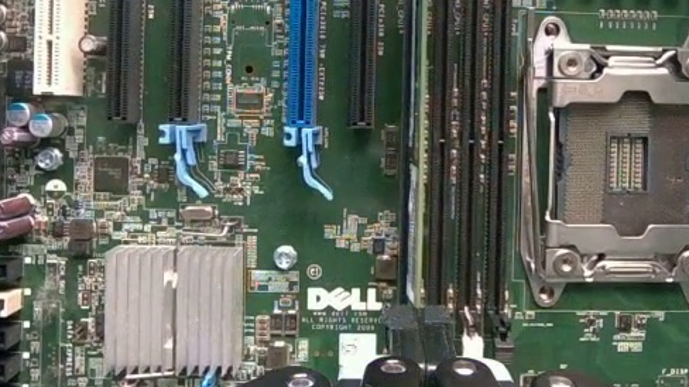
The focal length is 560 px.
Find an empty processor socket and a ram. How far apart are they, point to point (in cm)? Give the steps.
Empty processor socket: pixel (626, 153), depth ≈ 20.0 cm
Ram: pixel (421, 96), depth ≈ 16.8 cm
Difference across the image ≈ 7.8 cm
Depth difference = 20.0 − 16.8 = 3.2 cm
Total distance = √(difference across the image² + depth difference²) = √(7.8² + 3.2²) = 8.4 cm
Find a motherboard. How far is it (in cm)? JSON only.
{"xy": [266, 192], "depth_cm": 19.7}
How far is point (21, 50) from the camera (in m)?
0.193
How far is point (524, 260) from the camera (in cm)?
19.8
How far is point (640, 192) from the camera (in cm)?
19.9
